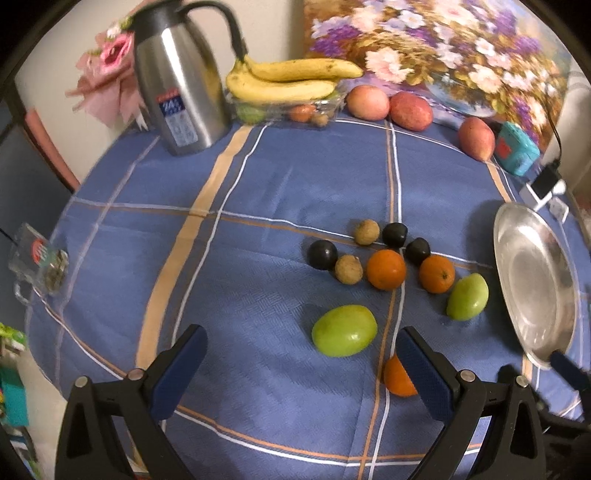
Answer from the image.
<question>How far apart are point (182, 407) and point (449, 335) in real space, point to point (centimetres)?</question>
<answer>About 25.9 centimetres.</answer>
<question>Depth estimate for point (313, 85), please. In centimetres, please.</question>
<answer>About 26.1 centimetres.</answer>
<question>What distance separates point (182, 407) from the camera (centimetres)?</question>
<answer>About 15.4 centimetres.</answer>
